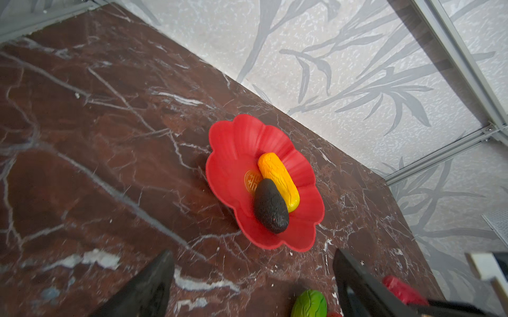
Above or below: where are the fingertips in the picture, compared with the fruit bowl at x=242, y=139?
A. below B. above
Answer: A
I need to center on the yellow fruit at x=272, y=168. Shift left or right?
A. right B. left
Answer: A
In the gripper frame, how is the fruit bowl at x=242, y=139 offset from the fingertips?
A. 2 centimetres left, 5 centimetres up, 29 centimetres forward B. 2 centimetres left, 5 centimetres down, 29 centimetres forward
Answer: B
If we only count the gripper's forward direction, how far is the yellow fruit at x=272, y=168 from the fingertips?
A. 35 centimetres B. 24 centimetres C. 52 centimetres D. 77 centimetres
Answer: B
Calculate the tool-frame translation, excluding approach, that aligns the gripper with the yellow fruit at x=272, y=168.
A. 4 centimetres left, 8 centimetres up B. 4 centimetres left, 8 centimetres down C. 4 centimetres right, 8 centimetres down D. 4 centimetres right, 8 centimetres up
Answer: C
